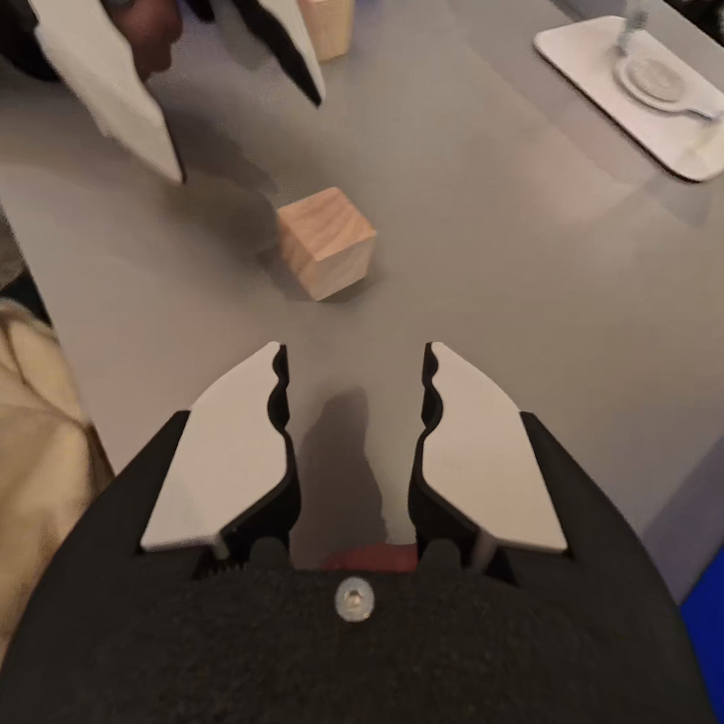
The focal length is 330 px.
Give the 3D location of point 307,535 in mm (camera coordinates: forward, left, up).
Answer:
(157, 26, -84)

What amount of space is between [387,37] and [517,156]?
0.18 metres

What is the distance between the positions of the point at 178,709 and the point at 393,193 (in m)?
0.27

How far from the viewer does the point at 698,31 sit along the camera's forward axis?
428mm

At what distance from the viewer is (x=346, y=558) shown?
6.13 inches

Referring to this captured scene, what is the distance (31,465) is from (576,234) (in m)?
0.41

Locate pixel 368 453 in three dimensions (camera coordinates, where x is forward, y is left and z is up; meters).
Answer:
(0.176, -0.004, -0.049)

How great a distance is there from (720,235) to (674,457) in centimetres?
22.0

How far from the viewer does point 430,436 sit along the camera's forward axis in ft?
0.27

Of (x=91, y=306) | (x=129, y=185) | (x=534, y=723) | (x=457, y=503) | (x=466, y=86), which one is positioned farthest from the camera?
(x=466, y=86)

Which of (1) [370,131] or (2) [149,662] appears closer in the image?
(2) [149,662]

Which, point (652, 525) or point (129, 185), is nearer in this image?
point (652, 525)

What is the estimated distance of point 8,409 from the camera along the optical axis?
19.6cm

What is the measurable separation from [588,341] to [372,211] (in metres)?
0.17

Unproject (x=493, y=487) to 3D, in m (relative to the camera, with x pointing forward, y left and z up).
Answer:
(0.070, -0.028, -0.027)

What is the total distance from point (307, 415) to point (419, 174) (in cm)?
20.7

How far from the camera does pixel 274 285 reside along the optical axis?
205 mm

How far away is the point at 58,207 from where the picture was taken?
7.95 inches

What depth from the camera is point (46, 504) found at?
0.632 ft

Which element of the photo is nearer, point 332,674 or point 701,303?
point 332,674

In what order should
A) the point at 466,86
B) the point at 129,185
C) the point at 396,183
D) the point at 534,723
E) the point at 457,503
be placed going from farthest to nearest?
1. the point at 466,86
2. the point at 396,183
3. the point at 129,185
4. the point at 457,503
5. the point at 534,723

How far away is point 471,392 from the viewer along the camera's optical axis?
0.10 meters

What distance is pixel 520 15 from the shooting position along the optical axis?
1.239 ft
